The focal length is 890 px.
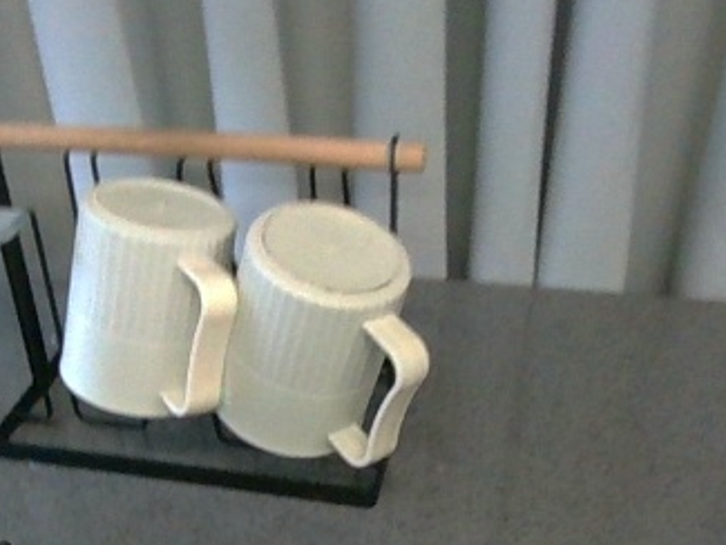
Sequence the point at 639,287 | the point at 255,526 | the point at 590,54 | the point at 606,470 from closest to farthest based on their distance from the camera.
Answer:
the point at 255,526, the point at 606,470, the point at 590,54, the point at 639,287

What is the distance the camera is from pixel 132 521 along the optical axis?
1.476 ft

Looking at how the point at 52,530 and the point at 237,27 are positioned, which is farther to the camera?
the point at 237,27

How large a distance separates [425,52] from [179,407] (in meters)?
0.299

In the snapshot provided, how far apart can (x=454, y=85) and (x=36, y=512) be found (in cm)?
38.3

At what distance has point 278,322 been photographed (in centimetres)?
38.4

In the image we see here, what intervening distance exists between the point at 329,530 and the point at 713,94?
1.275 ft

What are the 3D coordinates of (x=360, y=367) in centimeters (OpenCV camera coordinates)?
(-0.1, 4.3, 39.6)

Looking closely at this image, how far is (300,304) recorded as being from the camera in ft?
1.229

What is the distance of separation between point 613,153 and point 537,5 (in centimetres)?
11.1

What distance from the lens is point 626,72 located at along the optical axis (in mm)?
584

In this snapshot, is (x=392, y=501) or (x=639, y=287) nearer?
(x=392, y=501)

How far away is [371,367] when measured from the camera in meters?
0.402

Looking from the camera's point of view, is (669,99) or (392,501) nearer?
(392,501)

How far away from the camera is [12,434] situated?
507 millimetres

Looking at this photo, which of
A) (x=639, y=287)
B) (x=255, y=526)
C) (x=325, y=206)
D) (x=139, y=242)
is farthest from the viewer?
(x=639, y=287)

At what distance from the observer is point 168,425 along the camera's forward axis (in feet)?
1.694

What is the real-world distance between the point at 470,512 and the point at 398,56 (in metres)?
0.299

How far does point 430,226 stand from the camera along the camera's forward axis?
659 mm

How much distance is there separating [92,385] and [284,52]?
28.8 cm

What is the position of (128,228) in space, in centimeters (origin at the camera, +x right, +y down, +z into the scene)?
(-10.5, -1.9, 39.5)

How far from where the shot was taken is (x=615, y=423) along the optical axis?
1.741ft

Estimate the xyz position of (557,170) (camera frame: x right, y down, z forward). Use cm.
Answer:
(13.2, -6.8, 63.4)
